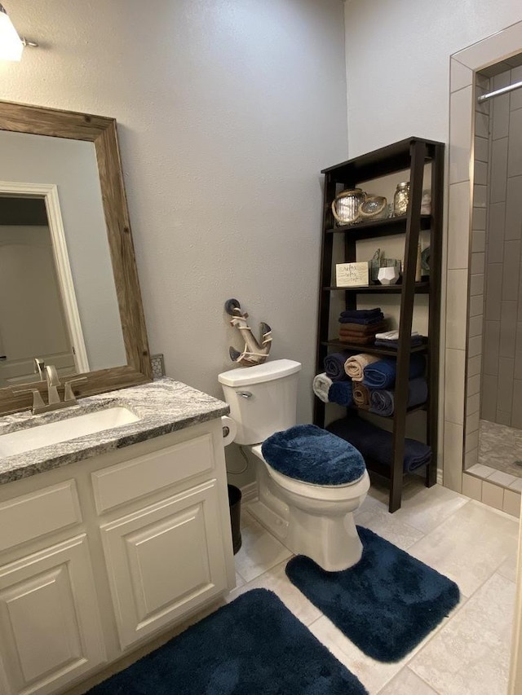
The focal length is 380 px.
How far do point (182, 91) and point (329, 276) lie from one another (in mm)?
1177

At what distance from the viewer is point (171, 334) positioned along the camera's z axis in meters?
1.74

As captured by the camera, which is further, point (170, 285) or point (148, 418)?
point (170, 285)

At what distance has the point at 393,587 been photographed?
147cm

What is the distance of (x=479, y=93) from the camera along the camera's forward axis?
1.69 metres

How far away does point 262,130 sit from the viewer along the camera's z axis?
190 centimetres

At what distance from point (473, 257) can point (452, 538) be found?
1309mm

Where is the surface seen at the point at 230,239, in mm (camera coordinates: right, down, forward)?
(-151, -532, 1853)

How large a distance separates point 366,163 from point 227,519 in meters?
1.86

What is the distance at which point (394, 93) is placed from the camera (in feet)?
6.44

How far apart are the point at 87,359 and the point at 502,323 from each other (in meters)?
2.51

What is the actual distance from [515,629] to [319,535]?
1.00 metres

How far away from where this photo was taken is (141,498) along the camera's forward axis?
116 centimetres

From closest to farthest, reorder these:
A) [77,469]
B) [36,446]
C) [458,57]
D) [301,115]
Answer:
[77,469], [36,446], [458,57], [301,115]

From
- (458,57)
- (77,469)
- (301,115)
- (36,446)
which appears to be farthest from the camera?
(301,115)

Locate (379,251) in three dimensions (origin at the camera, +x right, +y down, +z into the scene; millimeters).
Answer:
(648, -526, 2049)

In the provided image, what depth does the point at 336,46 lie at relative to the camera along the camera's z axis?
2.12 metres

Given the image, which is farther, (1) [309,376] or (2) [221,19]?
(1) [309,376]

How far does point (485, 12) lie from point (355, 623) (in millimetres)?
2478

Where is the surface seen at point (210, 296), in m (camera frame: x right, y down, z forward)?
(-0.24, -0.25, 1.83)

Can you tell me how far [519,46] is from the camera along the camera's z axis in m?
1.50

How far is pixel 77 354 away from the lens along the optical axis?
1.51 m
